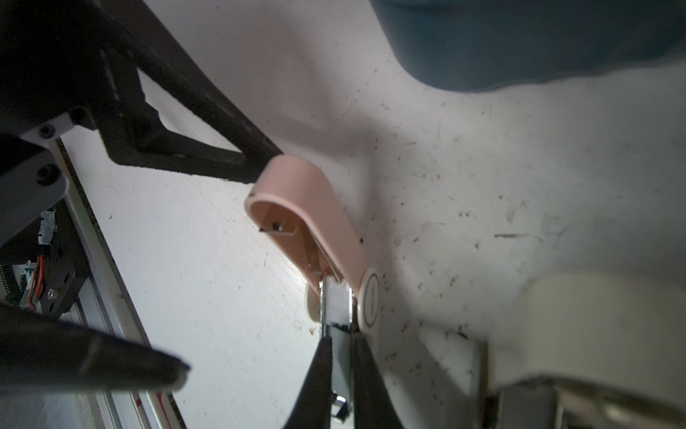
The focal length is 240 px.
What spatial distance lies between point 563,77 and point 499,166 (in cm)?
3.9

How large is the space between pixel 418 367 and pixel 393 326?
0.019 m

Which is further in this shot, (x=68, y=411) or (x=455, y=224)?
(x=68, y=411)

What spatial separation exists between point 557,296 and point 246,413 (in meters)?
0.166

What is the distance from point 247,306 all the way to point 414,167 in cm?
12.4

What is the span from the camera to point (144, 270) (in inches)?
7.90

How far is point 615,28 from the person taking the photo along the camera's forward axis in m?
0.066

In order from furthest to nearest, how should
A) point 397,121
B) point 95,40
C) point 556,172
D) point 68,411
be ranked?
point 68,411 > point 397,121 > point 556,172 > point 95,40

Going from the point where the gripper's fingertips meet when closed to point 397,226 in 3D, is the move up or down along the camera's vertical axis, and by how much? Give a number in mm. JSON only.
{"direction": "up", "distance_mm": 44}

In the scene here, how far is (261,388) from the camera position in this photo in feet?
0.450

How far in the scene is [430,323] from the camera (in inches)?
4.14

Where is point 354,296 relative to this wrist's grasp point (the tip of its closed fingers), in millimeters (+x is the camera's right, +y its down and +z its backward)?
(6, -19, -1)

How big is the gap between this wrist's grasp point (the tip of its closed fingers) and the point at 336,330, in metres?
0.006

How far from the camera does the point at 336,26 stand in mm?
146

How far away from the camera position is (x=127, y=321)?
0.672ft

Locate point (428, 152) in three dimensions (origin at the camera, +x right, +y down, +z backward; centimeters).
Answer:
(4.0, -2.6, -11.3)

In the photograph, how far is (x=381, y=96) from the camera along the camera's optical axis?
127 mm

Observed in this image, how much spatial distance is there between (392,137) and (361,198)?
0.032m

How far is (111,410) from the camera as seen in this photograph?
0.631 ft

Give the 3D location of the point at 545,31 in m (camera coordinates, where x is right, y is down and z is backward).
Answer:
(0.057, -0.047, -0.067)

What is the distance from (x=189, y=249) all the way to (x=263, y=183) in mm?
150

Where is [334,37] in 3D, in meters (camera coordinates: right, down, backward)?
(-0.005, -0.098, -0.146)

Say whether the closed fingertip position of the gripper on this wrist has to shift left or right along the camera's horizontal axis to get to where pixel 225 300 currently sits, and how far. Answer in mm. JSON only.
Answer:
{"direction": "left", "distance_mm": 75}

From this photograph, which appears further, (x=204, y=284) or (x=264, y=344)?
(x=204, y=284)

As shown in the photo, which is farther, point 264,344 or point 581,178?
point 264,344

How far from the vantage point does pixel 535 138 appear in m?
0.096

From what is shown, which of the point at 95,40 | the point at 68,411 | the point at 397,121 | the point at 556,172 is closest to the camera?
the point at 95,40
